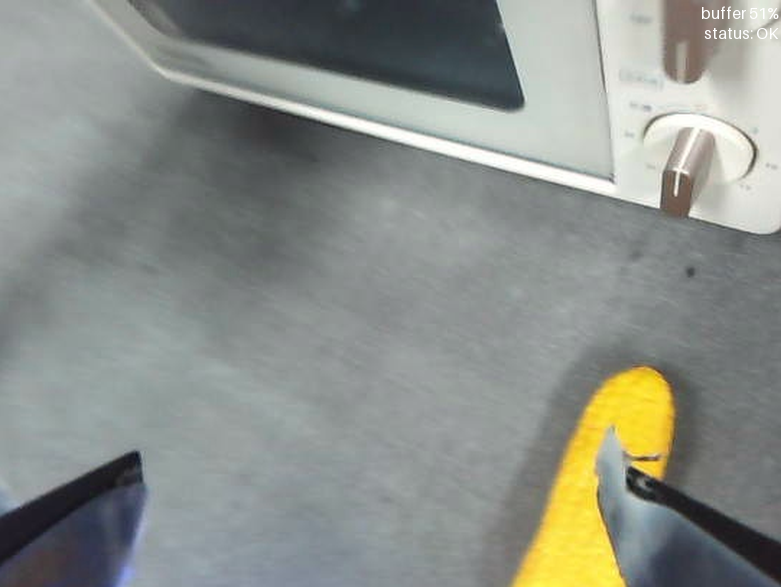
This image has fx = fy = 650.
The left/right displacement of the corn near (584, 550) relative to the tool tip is 7.8 cm right.
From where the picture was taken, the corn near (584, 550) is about 24.6 cm away.
